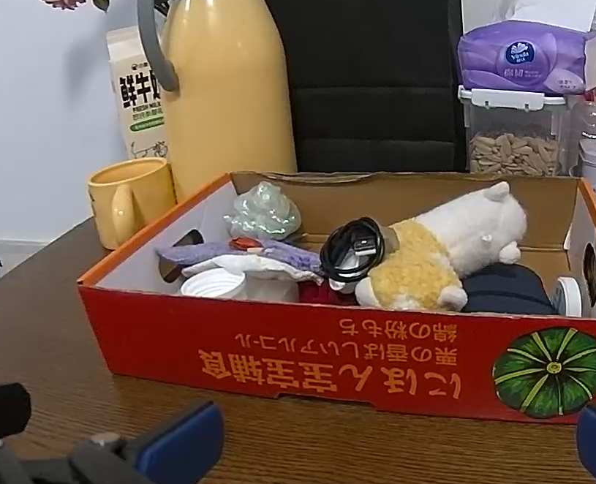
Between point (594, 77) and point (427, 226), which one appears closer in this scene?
point (427, 226)

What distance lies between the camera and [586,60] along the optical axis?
0.45 m

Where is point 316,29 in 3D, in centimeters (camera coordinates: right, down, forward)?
(1.4, -24.9, 60.6)

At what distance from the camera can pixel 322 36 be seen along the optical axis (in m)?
0.61

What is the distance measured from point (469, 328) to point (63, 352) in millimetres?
315

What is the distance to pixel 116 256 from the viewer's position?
0.37m

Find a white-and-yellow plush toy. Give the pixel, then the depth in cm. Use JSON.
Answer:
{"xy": [445, 248], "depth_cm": 32.1}

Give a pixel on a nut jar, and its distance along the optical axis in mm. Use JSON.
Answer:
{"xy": [518, 101], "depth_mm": 503}

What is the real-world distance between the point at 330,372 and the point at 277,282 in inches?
3.11

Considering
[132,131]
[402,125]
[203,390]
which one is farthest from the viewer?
[132,131]

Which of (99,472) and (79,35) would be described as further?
(79,35)

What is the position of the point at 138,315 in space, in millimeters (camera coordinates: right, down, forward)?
(-98, 43, 320)

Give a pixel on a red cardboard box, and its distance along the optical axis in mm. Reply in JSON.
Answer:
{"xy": [358, 357], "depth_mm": 277}

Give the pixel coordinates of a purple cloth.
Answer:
[201, 252]

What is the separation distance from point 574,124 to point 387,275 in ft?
1.33

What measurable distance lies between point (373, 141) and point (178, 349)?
38.5 cm

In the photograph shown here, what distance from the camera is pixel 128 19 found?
82.4 cm

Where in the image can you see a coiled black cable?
(353, 250)

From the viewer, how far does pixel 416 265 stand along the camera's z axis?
0.30 m

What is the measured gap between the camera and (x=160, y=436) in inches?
4.08

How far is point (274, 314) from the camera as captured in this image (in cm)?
28.3

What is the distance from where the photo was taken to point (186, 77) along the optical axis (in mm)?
514
